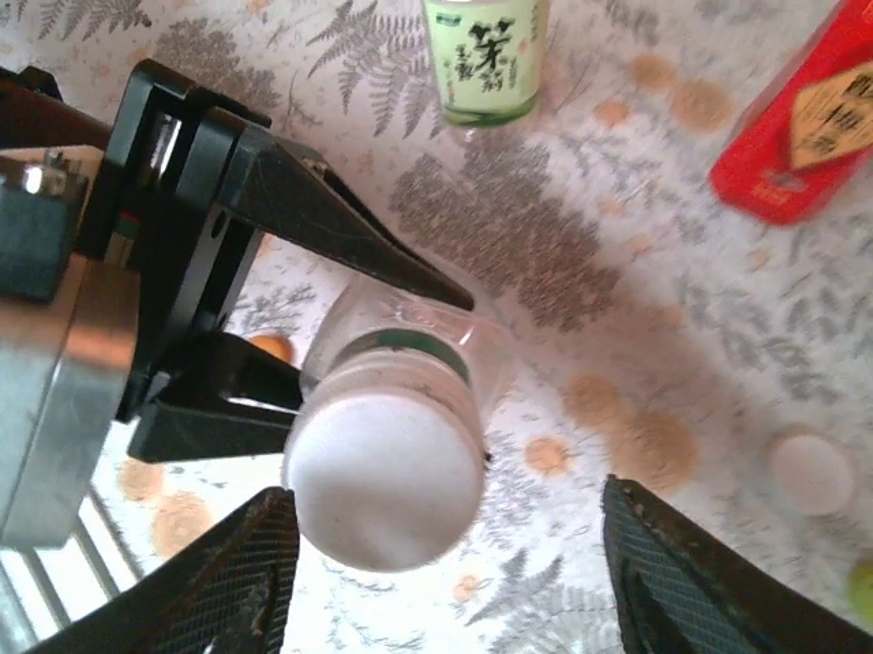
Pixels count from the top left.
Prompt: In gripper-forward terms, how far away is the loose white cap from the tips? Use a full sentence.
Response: Looking down the gripper's axis, the fingertips are behind the loose white cap by 135 mm.

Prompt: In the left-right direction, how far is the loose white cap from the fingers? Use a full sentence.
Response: The side offset from the fingertips to the loose white cap works out to 185 mm to the right.

